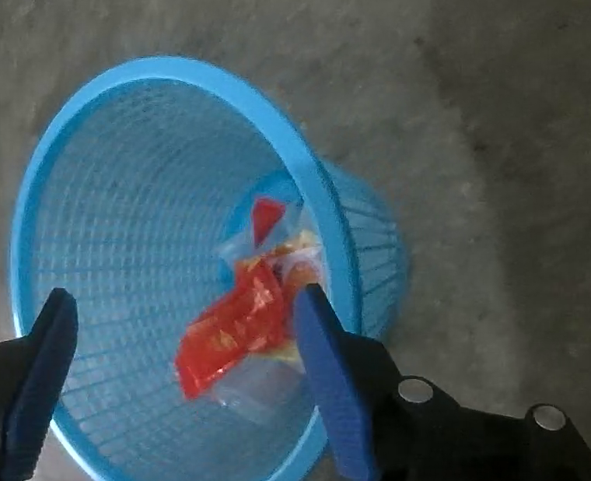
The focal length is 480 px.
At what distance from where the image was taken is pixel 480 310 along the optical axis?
0.36 m

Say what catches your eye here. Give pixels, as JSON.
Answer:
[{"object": "wrappers", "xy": [236, 332]}]

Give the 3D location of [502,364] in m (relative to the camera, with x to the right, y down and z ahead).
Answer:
(0.170, 0.101, 0.353)

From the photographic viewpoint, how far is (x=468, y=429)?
3.13 inches

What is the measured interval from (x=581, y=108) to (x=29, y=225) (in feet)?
1.41

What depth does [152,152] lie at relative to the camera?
343 mm

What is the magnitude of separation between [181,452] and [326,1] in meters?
0.40

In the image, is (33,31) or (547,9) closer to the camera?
(547,9)

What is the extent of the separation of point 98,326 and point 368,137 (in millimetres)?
273

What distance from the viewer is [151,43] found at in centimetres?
52.7

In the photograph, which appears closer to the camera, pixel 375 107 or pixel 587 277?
pixel 587 277

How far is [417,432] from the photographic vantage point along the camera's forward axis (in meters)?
0.08

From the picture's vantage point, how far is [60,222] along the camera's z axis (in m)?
0.33

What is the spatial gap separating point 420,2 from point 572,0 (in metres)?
0.14

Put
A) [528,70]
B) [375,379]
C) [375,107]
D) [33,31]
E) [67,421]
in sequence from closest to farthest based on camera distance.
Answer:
[375,379]
[67,421]
[528,70]
[375,107]
[33,31]

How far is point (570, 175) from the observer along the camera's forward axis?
0.32 metres

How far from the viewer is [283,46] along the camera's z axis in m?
0.44

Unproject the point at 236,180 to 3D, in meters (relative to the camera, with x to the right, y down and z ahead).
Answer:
(-0.051, -0.051, 0.409)
